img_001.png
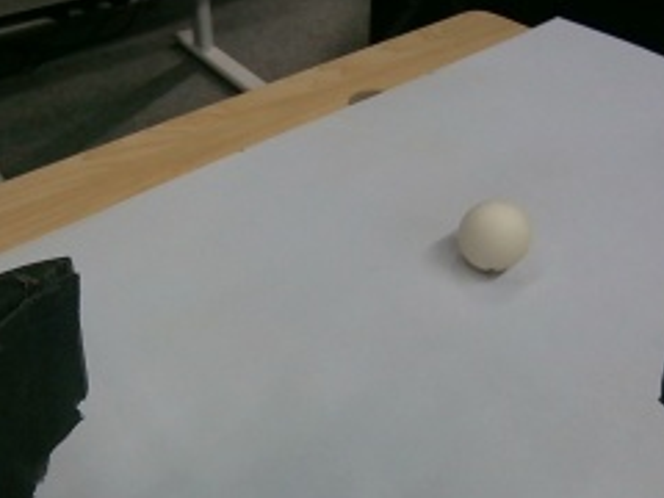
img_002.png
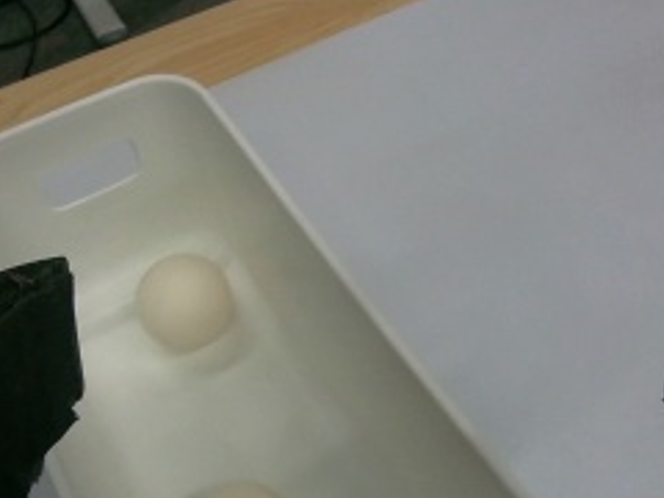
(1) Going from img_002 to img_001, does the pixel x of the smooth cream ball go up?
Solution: Yes
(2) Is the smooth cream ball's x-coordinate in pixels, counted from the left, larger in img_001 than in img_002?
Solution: Yes
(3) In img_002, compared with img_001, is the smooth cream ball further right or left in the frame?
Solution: Left
